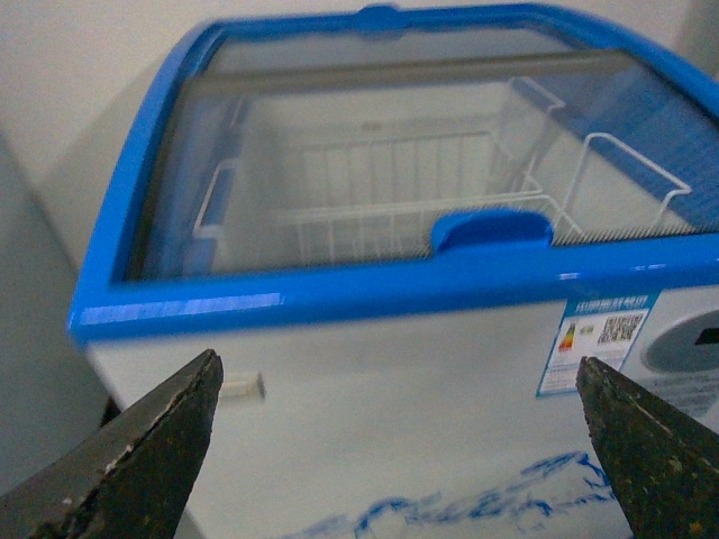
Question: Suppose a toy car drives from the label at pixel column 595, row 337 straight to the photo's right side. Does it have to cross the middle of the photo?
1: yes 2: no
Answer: 2

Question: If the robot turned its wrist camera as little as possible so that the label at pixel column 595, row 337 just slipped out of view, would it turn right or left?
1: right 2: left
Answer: 2

